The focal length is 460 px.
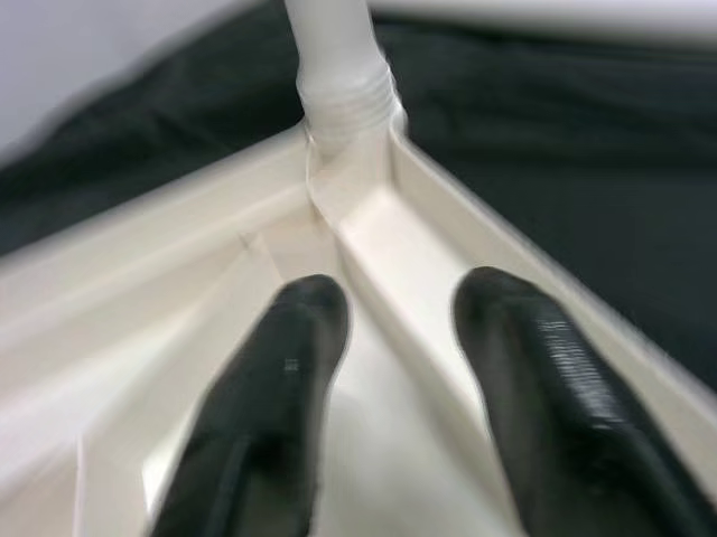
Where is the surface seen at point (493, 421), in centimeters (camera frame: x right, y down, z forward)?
(2.3, 2.8, 8.1)

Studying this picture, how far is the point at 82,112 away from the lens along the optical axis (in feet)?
1.43

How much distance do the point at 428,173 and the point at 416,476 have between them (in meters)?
0.13

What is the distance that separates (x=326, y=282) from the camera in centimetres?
9.6

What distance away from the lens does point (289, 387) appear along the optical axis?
0.206 feet

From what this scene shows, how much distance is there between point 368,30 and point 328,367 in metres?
0.21

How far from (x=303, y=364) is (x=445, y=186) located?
161 mm

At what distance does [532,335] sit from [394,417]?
10.5 centimetres

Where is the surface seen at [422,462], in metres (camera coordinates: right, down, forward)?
(0.019, 0.065, 0.150)

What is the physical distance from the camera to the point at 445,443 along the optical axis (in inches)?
5.97

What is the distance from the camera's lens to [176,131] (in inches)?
13.95

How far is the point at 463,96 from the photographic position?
0.959ft

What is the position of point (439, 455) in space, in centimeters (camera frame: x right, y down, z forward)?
(2.4, 6.2, 15.0)

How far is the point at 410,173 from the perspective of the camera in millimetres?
229

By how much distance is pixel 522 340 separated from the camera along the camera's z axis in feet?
0.22

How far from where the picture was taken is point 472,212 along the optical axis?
0.20 meters

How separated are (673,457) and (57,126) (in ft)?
1.72
